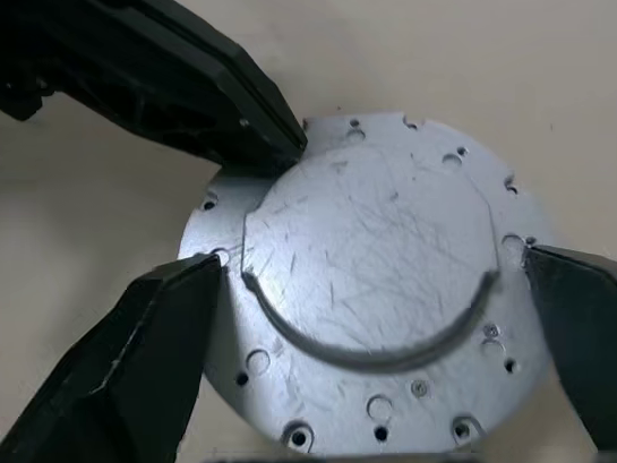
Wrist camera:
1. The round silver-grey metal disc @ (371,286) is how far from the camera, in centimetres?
about 9.3 centimetres
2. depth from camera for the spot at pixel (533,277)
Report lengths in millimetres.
about 94 millimetres
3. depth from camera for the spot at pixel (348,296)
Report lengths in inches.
about 3.6 inches
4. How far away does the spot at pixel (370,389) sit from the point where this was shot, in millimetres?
about 86 millimetres
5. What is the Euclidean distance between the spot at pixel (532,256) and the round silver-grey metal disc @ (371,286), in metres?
about 0.035 metres
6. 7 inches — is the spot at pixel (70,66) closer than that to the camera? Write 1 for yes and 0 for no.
1
